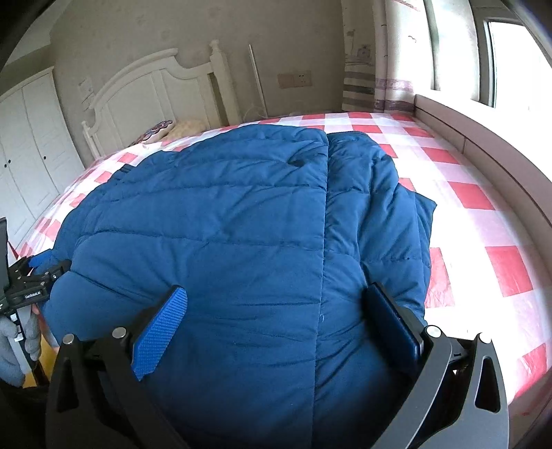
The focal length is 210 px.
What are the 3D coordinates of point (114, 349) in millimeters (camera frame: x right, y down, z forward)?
(-55, 41, 48)

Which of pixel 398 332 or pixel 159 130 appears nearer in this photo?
pixel 398 332

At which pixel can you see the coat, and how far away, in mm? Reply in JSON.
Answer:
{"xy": [242, 214], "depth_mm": 145}

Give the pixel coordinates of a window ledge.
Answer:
[483,145]

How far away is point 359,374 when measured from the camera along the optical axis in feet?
0.229

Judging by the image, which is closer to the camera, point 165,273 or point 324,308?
point 324,308

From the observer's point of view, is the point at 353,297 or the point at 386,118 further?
the point at 386,118

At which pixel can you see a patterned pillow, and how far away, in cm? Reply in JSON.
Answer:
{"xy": [159, 130], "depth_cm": 95.2}

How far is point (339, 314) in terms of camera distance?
9.7 centimetres

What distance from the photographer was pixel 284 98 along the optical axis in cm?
100.2

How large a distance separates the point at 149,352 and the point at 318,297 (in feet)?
0.273

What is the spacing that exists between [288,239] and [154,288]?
93 millimetres

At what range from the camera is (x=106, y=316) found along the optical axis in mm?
101

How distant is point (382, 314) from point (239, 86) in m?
1.244

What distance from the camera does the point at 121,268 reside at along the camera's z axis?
0.129m

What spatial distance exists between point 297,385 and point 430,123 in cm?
51.8

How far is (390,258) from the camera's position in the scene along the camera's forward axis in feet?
0.367

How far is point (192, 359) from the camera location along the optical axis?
0.083 m

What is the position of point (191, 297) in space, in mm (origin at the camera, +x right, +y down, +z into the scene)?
(-50, 40, 113)

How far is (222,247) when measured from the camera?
0.434ft
